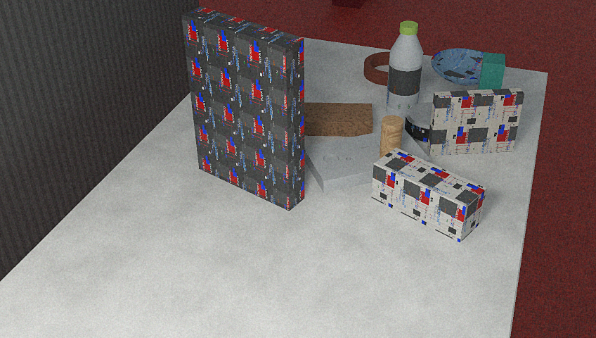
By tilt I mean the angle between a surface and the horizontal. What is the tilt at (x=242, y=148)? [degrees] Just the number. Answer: 90
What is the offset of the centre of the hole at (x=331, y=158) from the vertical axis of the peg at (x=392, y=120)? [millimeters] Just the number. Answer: 92
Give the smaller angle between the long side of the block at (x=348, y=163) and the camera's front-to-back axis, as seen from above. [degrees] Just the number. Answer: 72
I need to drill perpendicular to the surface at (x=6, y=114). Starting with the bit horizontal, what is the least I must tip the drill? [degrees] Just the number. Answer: 0
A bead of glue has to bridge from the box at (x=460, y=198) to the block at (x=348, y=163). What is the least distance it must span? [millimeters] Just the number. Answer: 9
